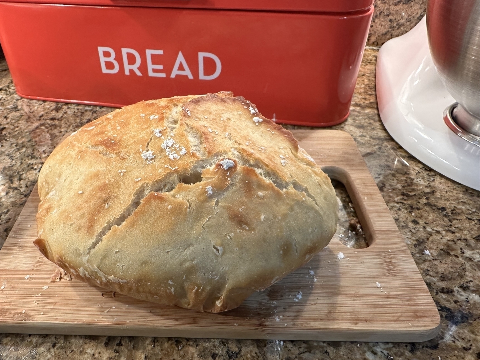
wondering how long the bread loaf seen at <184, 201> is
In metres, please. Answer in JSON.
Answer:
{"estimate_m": 0.223}
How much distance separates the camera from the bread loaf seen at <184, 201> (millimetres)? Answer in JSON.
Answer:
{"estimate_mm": 370}
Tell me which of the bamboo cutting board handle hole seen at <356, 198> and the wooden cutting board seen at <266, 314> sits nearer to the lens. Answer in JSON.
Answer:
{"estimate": "wooden cutting board"}
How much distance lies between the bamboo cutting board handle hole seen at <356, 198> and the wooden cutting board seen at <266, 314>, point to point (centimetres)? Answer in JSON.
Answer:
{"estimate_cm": 16.1}
